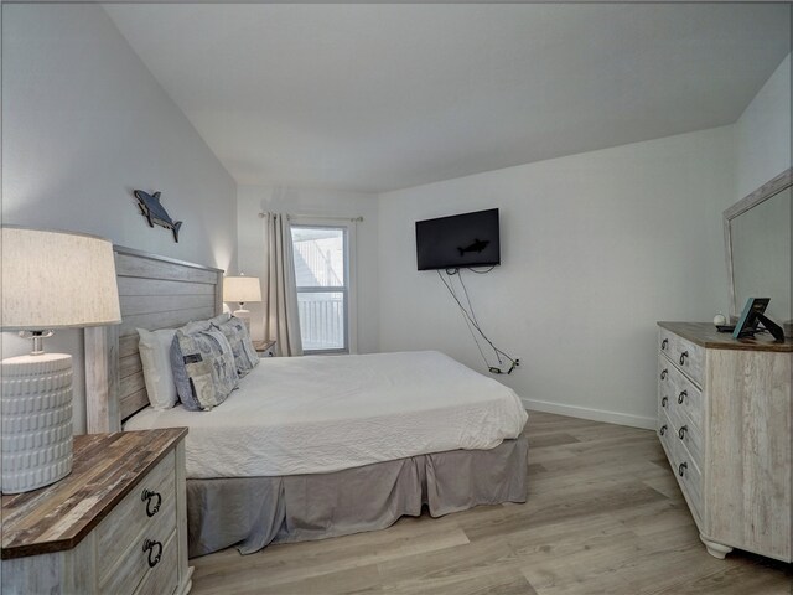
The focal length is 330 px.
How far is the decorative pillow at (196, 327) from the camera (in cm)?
191.6
